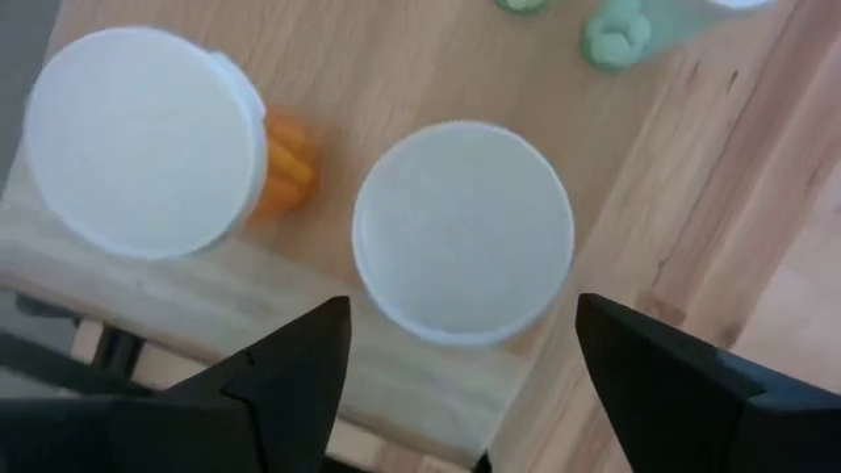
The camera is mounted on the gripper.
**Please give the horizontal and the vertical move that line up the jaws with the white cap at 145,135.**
left by 6.7 centimetres / up by 4.6 centimetres

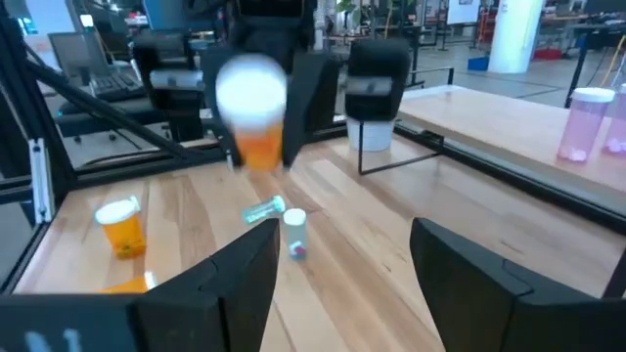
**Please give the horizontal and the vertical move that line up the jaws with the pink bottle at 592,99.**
right by 22.2 centimetres / up by 2.5 centimetres

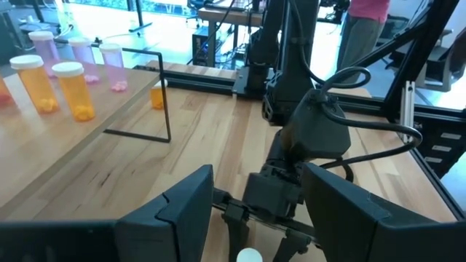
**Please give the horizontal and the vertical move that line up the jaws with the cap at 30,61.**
left by 22.4 centimetres / up by 4.3 centimetres

